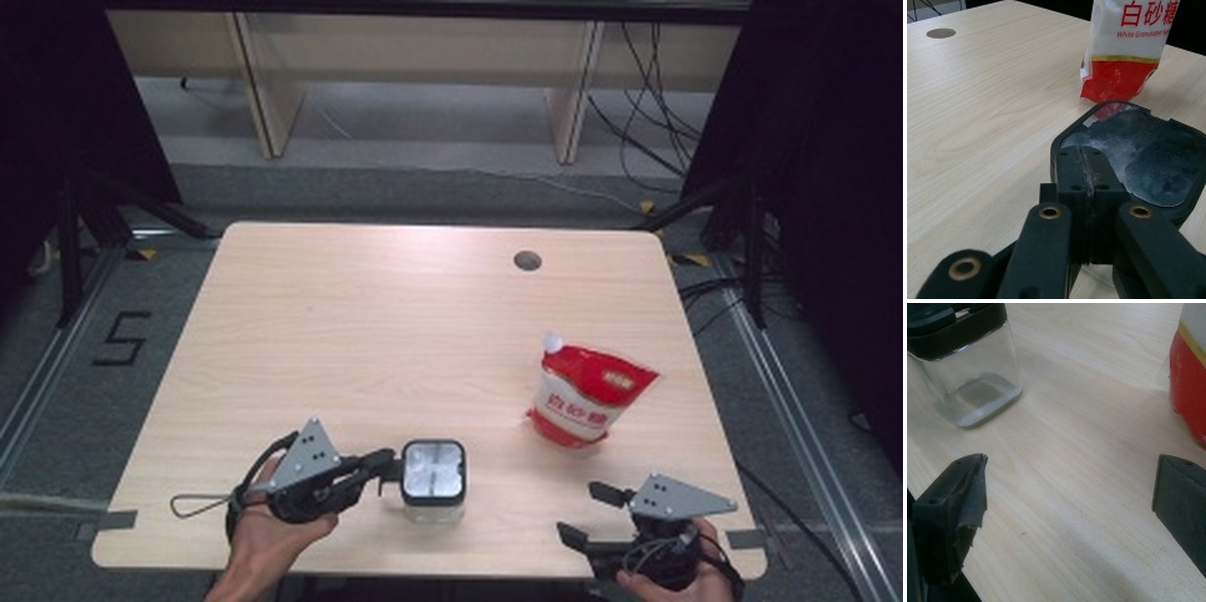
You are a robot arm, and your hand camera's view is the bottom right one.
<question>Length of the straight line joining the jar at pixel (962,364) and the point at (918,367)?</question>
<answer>About 0.030 meters</answer>
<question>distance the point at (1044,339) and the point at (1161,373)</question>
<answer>About 0.137 meters</answer>
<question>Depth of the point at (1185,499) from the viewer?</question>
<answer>About 0.084 meters</answer>
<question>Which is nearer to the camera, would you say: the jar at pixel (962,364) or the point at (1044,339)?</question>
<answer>The jar at pixel (962,364)</answer>
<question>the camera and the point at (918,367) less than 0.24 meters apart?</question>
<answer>Yes</answer>
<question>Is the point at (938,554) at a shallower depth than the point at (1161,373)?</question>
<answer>Yes</answer>
